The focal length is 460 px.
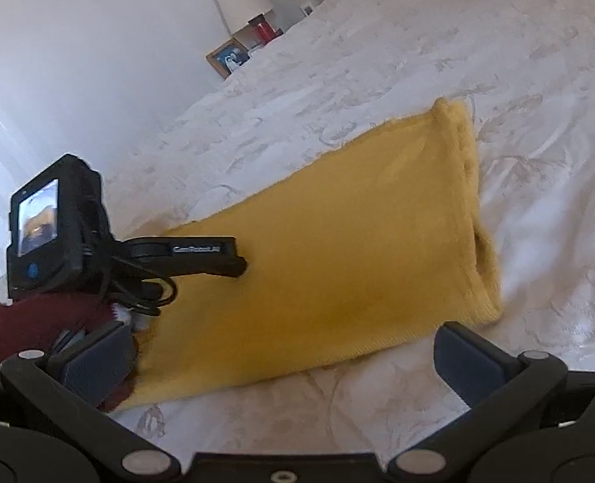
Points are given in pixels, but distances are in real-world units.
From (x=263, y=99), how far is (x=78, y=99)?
0.95 metres

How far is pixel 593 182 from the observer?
19.9 centimetres

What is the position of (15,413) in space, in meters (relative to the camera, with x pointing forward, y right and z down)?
(0.076, -0.057, 0.036)

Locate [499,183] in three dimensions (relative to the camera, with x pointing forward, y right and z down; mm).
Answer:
(248, 117, -33)

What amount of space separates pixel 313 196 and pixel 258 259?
6.6 cm

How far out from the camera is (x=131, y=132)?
1493 millimetres

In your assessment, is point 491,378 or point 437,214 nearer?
point 491,378

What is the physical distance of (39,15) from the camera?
4.107 ft

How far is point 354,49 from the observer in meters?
0.68

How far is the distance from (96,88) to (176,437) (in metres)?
1.46

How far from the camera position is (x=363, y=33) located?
735 mm

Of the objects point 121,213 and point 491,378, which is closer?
point 491,378

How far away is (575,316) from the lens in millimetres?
154

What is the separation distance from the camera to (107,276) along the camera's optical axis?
0.26 m

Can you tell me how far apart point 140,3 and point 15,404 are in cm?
173.4

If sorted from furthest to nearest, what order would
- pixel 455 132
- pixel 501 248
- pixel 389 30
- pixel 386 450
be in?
1. pixel 389 30
2. pixel 455 132
3. pixel 501 248
4. pixel 386 450

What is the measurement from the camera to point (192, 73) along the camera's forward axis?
5.258 ft

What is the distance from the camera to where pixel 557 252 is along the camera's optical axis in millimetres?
184

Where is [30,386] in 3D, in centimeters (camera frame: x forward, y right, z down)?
(7.2, -4.9, 2.8)

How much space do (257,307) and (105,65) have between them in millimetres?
1453

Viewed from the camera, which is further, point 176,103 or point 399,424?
point 176,103

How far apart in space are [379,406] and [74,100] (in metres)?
1.51

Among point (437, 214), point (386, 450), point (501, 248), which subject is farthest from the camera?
point (437, 214)
